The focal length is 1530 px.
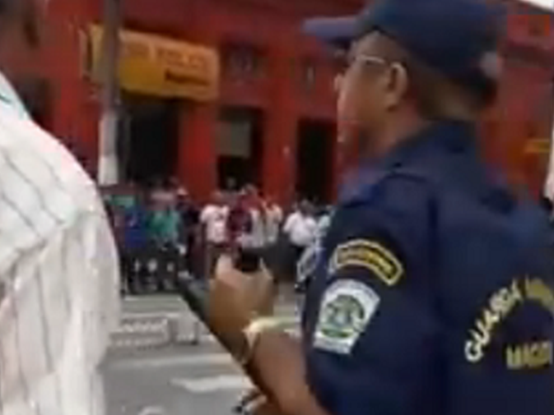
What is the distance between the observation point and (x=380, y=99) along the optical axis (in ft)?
7.74

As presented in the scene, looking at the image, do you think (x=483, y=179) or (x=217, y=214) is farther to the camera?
(x=217, y=214)

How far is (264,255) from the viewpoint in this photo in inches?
98.7

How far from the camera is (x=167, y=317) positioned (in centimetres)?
1650

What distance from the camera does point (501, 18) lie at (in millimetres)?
2525

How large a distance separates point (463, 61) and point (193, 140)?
87.9 ft

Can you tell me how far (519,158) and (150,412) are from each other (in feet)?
10.1

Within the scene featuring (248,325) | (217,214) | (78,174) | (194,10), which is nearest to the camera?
(78,174)

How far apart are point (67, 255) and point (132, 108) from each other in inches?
1056

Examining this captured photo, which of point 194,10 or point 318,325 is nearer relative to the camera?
point 318,325

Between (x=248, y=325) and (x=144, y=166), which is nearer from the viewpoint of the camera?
(x=248, y=325)

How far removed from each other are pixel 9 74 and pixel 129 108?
26.4m

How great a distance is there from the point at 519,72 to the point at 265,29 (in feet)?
19.9

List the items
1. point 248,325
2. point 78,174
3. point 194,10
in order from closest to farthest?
point 78,174
point 248,325
point 194,10

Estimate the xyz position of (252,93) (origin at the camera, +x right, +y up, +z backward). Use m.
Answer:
(-0.49, 2.28, -30.45)

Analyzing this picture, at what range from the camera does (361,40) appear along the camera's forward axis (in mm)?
2423

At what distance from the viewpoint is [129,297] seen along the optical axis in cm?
2012

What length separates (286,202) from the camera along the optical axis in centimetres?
3103

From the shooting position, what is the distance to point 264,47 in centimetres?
3061

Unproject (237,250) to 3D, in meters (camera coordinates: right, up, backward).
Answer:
(-0.06, -0.07, -2.51)

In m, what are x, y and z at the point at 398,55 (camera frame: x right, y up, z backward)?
(0.19, 0.23, -2.35)

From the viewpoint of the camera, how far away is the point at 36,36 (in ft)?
6.80

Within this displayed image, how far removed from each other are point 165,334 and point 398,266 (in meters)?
13.8
